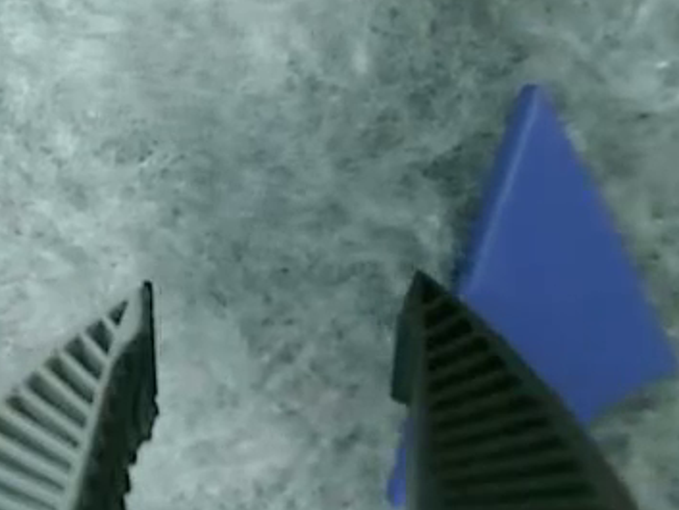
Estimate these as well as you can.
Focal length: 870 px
The camera is separated from the point at 87,433 by 9.4 cm.
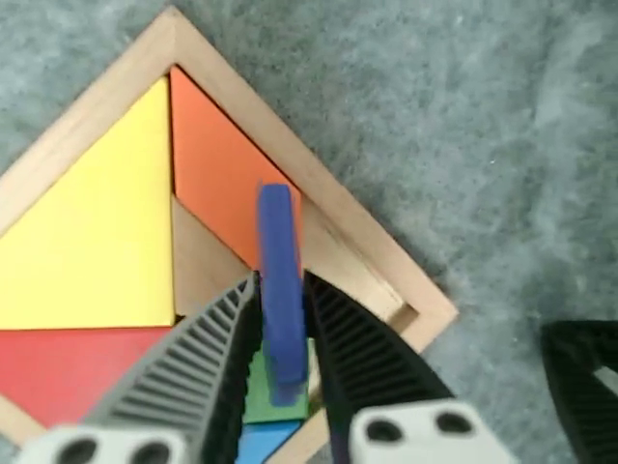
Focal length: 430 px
The camera is separated from the point at 215,333 by 10.1 cm.
